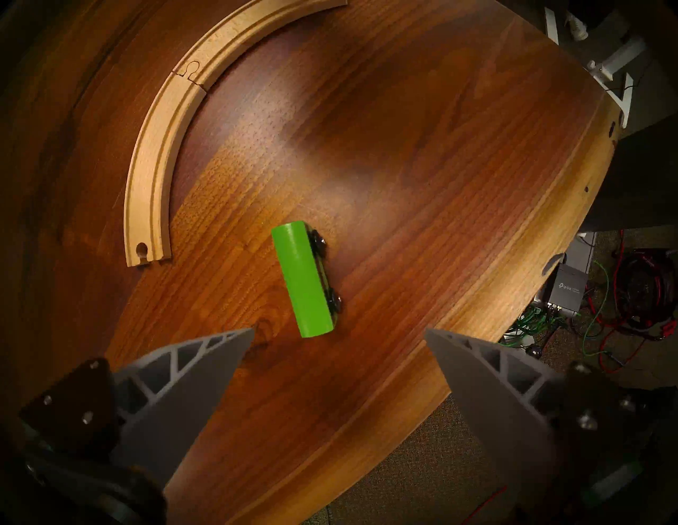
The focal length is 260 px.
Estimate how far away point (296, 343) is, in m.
0.196
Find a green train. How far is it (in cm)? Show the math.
Position in the image: (302, 279)
Endpoints: (293, 221), (326, 333)
Size in pixels = √((326 - 293)² + (333 - 221)²) = 117 px
True size ≈ 7.0 cm
Depth = focal length × true size / size in pixels = 260 × 7.0 / 117 = 15.6 cm
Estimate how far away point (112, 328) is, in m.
0.210
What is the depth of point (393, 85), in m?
0.182
